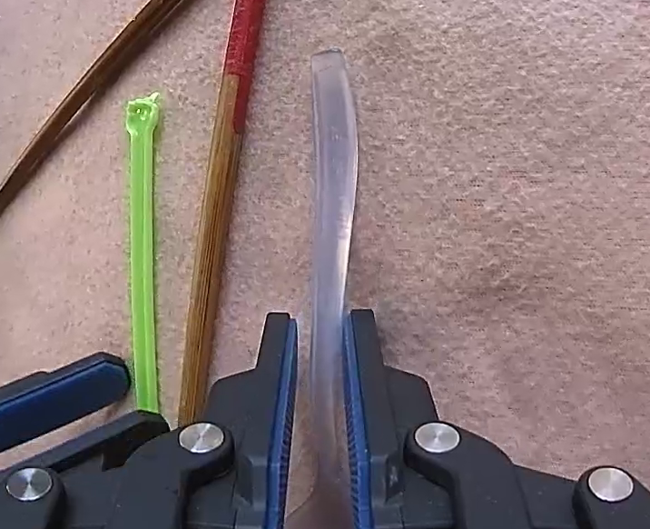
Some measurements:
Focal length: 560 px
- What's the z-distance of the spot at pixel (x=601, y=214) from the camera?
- about 97 millimeters
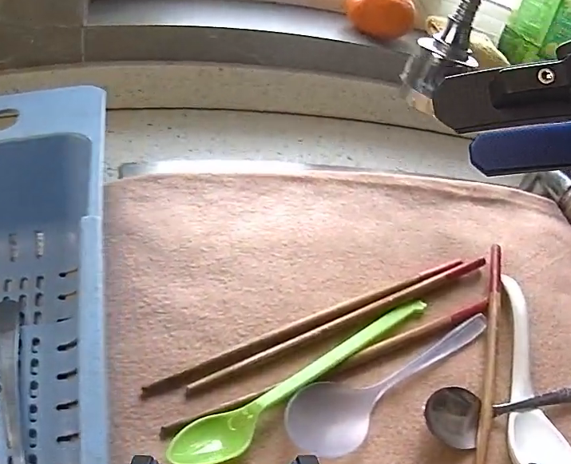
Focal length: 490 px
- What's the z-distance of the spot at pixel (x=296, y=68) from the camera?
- about 481 millimeters
